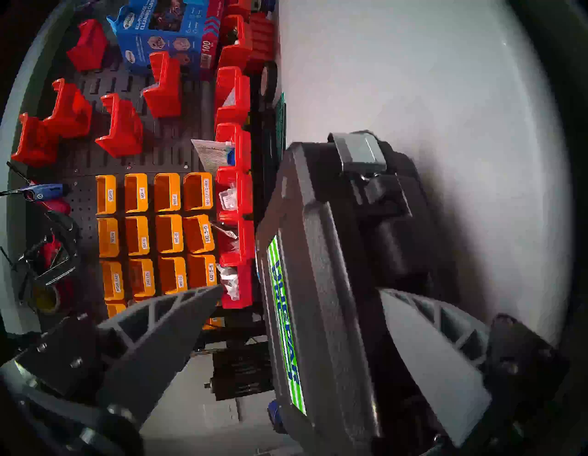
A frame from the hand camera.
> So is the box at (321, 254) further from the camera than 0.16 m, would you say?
No.
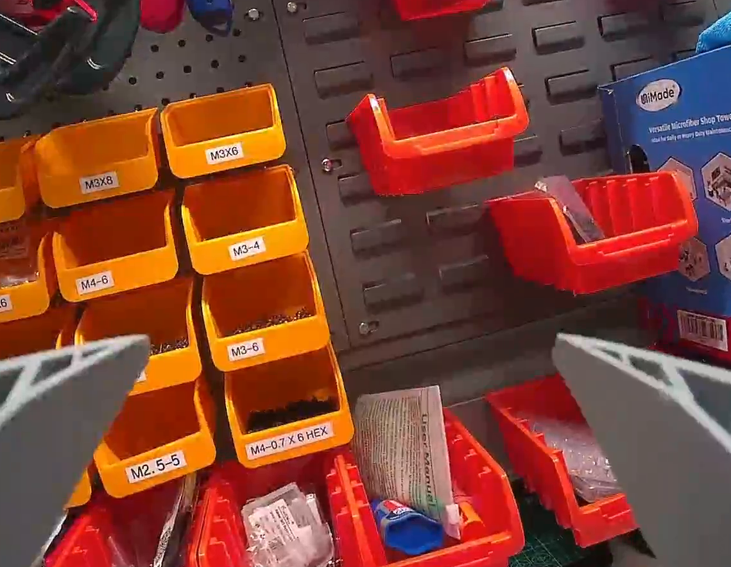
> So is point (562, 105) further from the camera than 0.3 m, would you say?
Yes.
